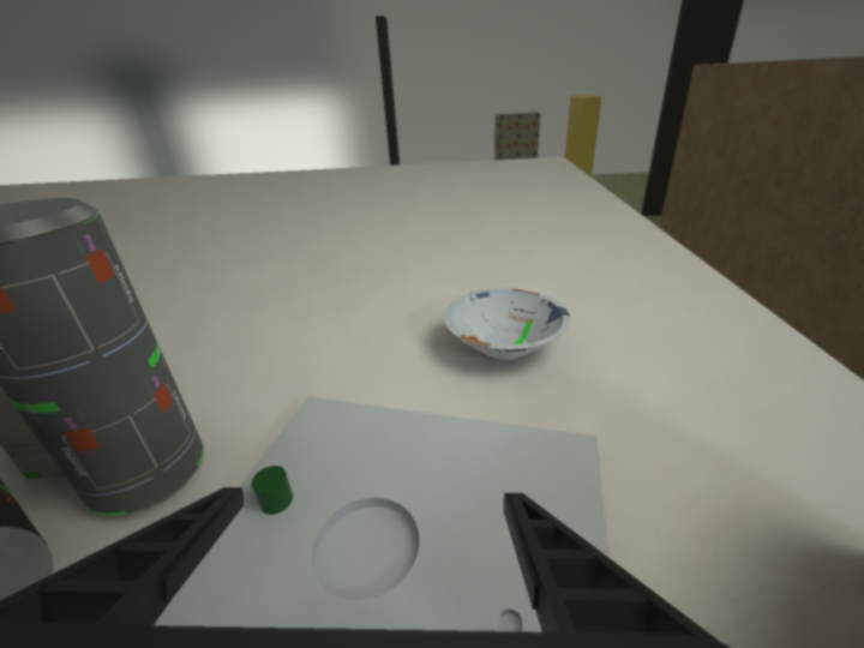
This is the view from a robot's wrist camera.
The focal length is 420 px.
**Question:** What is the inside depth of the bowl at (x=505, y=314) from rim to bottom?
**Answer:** about 2 centimeters

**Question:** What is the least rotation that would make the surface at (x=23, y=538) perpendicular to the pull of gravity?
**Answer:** about 76 deg

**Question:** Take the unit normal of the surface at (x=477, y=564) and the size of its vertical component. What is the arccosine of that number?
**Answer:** about 0 deg

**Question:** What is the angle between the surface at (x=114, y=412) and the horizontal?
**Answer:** about 90 deg

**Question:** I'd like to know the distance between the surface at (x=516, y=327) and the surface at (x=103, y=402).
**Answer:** about 24 centimeters

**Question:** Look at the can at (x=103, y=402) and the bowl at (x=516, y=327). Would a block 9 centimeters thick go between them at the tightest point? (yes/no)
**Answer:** yes

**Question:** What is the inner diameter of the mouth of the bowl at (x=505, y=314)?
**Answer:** about 8 centimeters

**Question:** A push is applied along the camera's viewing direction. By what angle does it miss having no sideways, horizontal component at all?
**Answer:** about 60 deg

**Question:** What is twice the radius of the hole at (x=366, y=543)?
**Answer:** about 4 centimeters

